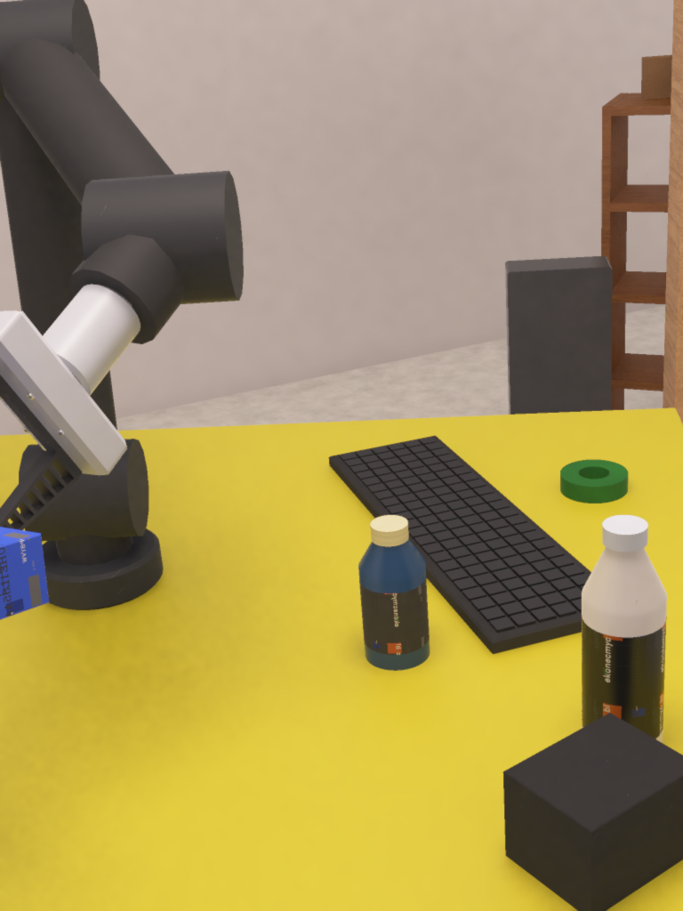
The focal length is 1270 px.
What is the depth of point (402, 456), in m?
1.39
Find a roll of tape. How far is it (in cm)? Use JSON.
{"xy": [594, 481], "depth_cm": 128.9}
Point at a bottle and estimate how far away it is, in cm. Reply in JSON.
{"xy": [624, 631], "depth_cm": 85.3}
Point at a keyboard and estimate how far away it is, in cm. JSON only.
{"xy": [471, 542], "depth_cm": 119.0}
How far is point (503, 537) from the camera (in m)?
1.20
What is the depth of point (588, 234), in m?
4.41
